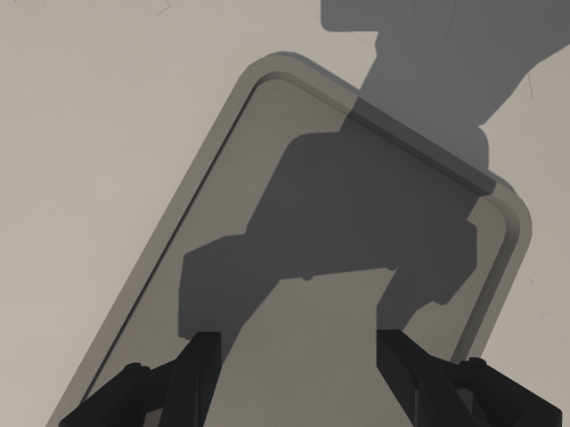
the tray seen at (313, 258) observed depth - 133 millimeters
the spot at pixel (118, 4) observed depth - 125 millimeters
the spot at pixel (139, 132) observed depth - 125 millimeters
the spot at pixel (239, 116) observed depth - 128 millimeters
